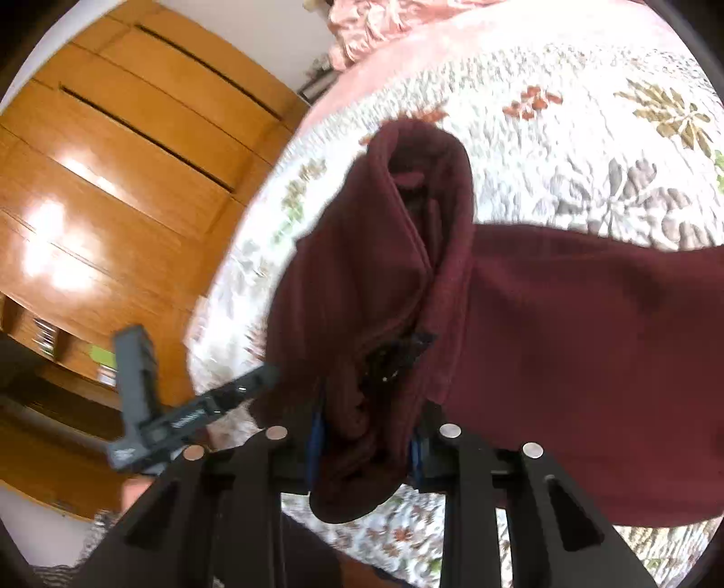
### what is distance of pixel 233,131 to the camera
No need to be exact. Write numbers in words.
one thousand four hundred eighty-four millimetres

### what is distance of pixel 345,231 to the camera
No need to be exact. Write numbers in words.
one hundred forty-eight millimetres

### what is distance of pixel 216,207 to the camera
No need to be exact. Write numbers in words.
one thousand four hundred ninety-six millimetres

### what is distance of pixel 372,274 to the camera
No need to be exact. Write numbers in words.
one hundred twenty-eight millimetres

### what is distance of pixel 510,95 to the camera
No need to be exact. Write numbers in words.
two hundred thirty millimetres

